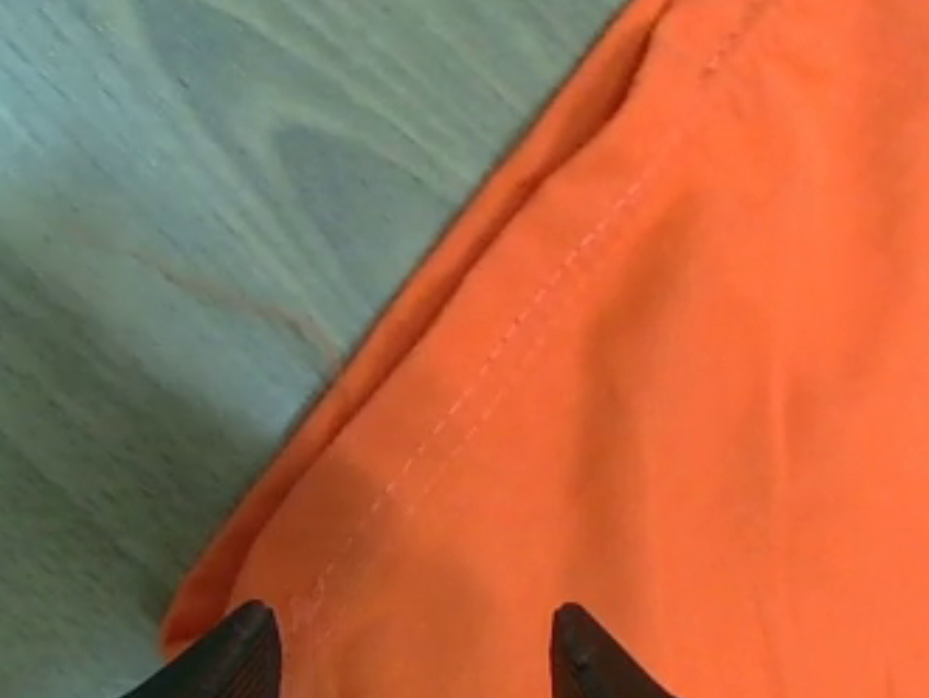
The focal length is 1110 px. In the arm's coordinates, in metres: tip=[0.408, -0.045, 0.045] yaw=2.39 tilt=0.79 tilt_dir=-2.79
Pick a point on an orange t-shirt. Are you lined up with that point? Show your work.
Orange t-shirt: pixel (882, 341)
Where the gripper would land if lowered vertically: (342, 584)
Gap right in the picture ≈ 0.109 m
Gap up in the picture ≈ 0.035 m
Picture right, in the arm's axes = (cos(yaw), sin(yaw)) = (cos(2.39), sin(2.39)) = (-0.731, 0.683)
Picture up, in the arm's axes = (-sin(yaw), cos(yaw)) = (-0.683, -0.731)
Move = gap right × picture right + gap up × picture up = 0.109 × (-0.731, 0.683) + 0.035 × (-0.683, -0.731) = (-0.104, 0.049) m
Target = tip + move = (0.408, -0.045) + (-0.104, 0.049) = (0.304, 0.004) m
Distance to move = √((-0.104)² + 0.049²) = 0.115 m
Lined up (within 0.02 m)? 0.115 ≥ 0.02, so no
